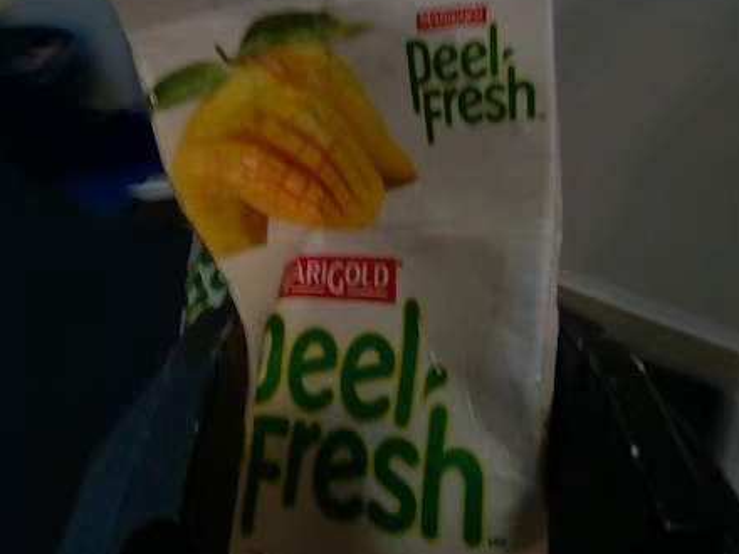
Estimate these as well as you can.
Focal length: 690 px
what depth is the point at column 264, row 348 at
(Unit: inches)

approx. 3.9 in

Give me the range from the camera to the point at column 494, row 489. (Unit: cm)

approx. 8.9 cm

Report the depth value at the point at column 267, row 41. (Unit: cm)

approx. 9.4 cm

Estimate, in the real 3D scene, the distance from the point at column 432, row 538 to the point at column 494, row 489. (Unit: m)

approx. 0.010 m

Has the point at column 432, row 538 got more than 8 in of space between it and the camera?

nope

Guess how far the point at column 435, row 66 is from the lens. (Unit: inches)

approx. 3.5 in

